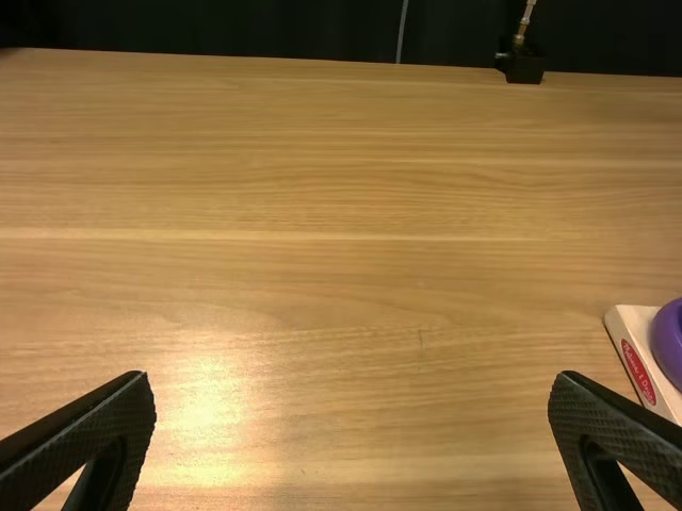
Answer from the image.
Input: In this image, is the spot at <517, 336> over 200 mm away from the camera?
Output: Yes.
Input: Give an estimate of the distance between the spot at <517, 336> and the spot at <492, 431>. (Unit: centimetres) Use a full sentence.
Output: A straight line from the spot at <517, 336> to the spot at <492, 431> would be 6.6 cm long.
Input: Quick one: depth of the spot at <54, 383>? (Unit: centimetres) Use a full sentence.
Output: From the lens, the spot at <54, 383> is about 21.6 cm away.
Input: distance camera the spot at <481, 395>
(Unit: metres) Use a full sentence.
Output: The range from the camera to the spot at <481, 395> is 0.225 m.
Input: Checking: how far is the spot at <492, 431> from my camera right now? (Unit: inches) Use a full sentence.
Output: The spot at <492, 431> lies at roughly 8.3 in from the camera.
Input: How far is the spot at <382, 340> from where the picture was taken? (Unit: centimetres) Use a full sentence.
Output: The estimated depth of the spot at <382, 340> from the camera is 24.8 cm.
